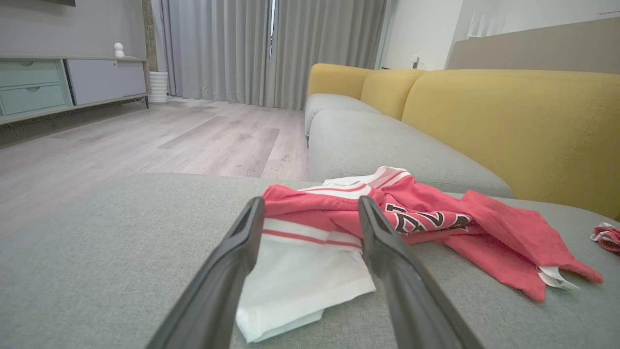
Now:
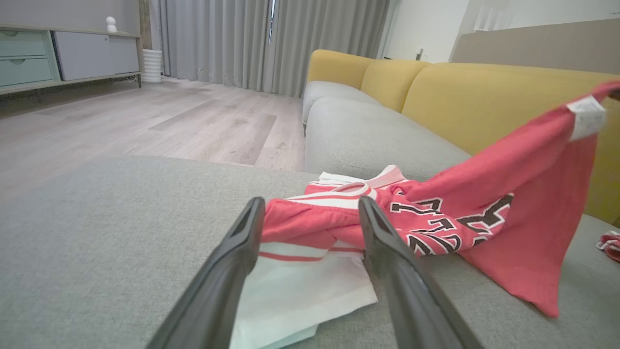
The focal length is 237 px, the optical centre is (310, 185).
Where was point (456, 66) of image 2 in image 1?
[452, 73]
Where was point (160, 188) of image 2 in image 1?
[178, 200]
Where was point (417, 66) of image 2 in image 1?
[414, 74]
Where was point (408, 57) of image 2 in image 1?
[405, 66]
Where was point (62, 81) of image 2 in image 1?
[74, 106]
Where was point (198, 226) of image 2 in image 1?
[214, 232]
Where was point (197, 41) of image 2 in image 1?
[200, 61]
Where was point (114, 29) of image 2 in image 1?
[122, 54]
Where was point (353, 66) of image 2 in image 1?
[352, 78]
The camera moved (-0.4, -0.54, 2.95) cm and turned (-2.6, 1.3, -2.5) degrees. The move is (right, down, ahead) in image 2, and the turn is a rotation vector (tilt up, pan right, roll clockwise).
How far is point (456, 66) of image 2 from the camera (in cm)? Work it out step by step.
In image 1: (452, 73)
Lens distortion: small
With the camera's turn undone = (452, 73) rotated by (2.6, -1.3, 2.5) degrees = (453, 68)
Parallax in x = 453 - 456 = -3 px, too small to triangulate
Depth: about 116.0 cm
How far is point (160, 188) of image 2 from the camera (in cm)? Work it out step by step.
In image 1: (178, 200)
Lens distortion: small
With the camera's turn undone = (178, 200) rotated by (2.6, -1.3, 2.5) degrees = (171, 183)
Parallax in x = 171 - 160 = 11 px
Pixels from centre = 171 - 310 = -139 px
Depth = (focal length * move right - pixels from centre * move ahead) / parallax = (237 * (-0.4) - (-139) * 2.95) / 11 = (-94.8 - (-410.05)) / 11 = 315.25 / 11 = 28.7 cm
